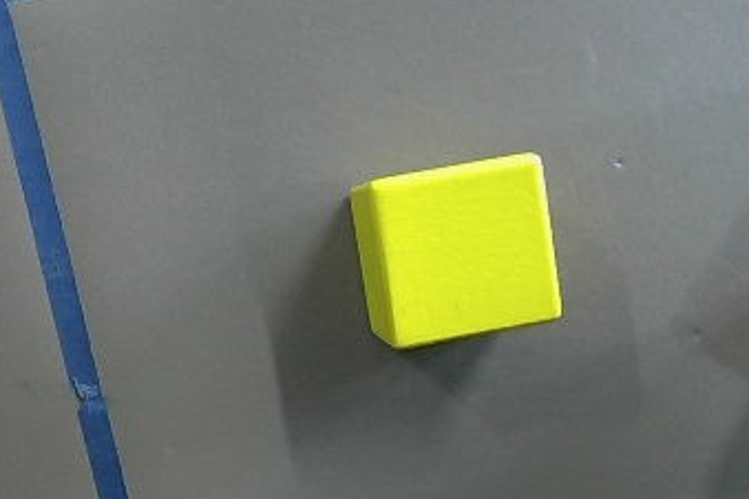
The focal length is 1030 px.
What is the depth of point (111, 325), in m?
0.340
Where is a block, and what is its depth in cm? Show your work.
Location: (454, 239)
Opposite edges: (443, 169), (471, 334)
Span in the image = sqrt((471 - 443)^2 + (334 - 169)^2) = 167 px
Real span ≈ 4.8 cm
Depth = focal length * real span / span in the image = 1030 * 4.8 / 167 = 29.6 cm
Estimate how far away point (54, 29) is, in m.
0.327
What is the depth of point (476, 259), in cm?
29.3
